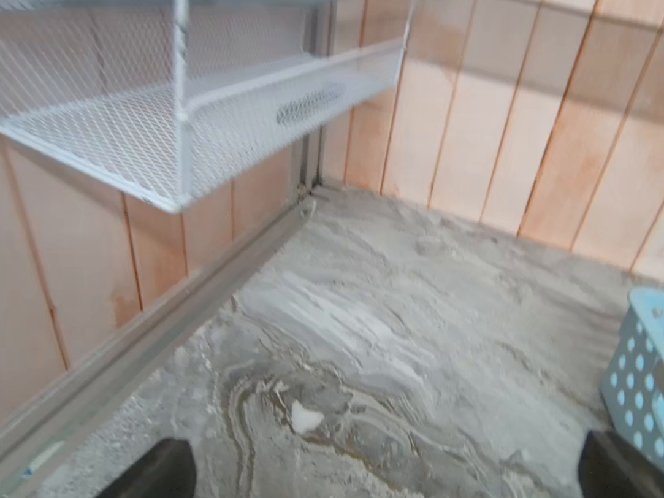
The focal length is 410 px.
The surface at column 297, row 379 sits 29.0cm from the camera.
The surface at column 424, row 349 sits 31.7cm from the camera.
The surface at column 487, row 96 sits 43.3cm from the camera.
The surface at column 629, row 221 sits 42.4cm from the camera.
